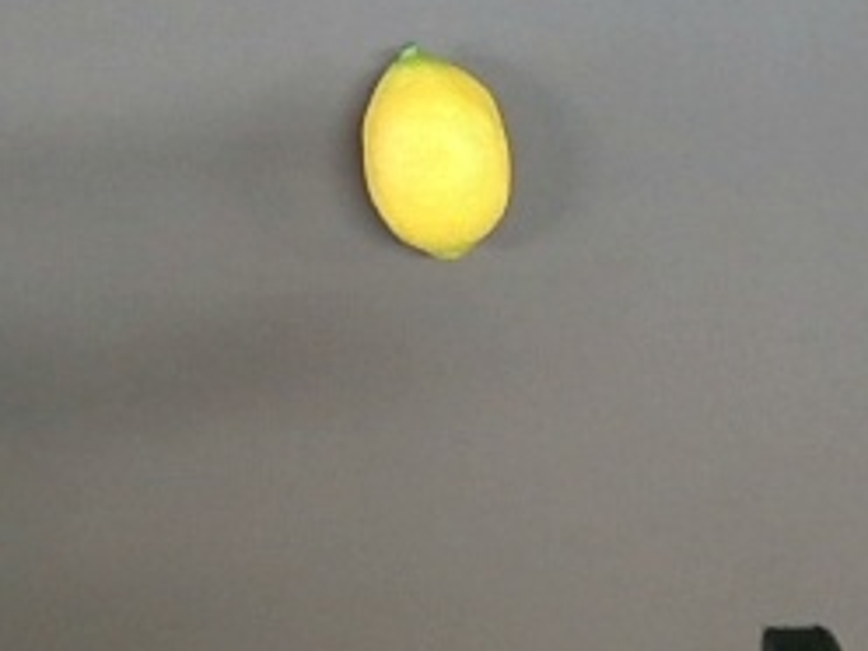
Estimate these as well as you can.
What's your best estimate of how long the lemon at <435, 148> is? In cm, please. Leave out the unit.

8.4

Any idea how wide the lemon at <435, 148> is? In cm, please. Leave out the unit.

6.0

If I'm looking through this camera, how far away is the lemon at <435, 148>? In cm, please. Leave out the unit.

55.5

